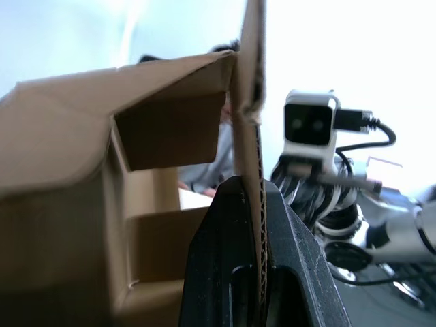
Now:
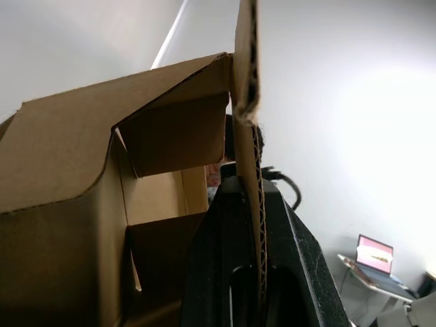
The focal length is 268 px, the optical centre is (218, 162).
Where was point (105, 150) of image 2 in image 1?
on the gripper
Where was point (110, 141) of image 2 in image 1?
on the gripper
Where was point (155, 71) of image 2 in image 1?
on the gripper
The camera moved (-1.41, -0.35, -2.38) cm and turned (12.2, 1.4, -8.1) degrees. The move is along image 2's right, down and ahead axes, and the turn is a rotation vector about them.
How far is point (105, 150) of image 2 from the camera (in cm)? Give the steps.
Same point in image 1: it moves with the camera, so can't triangulate
Depth ~ 6.2 cm
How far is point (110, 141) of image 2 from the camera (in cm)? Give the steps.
Same point in image 1: it moves with the camera, so can't triangulate
Depth ~ 6.3 cm
